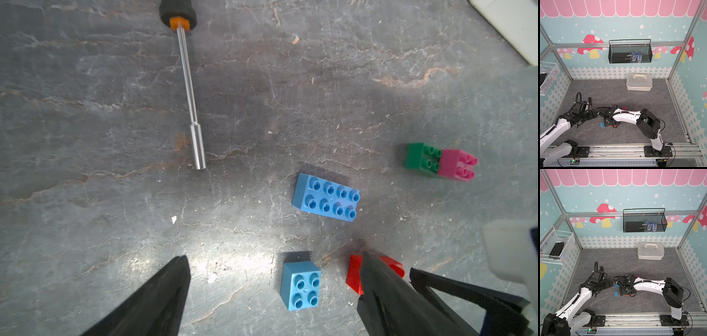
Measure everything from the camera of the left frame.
* **nearest pick (the short pink brick near (457, 165), the screwdriver near (189, 87)):** The screwdriver.
* **nearest pick (the long green brick near (422, 159), the long blue brick near (325, 198)):** The long blue brick.
* **nearest pick (the short blue brick near (301, 285), the red brick near (353, 273)):** The short blue brick.
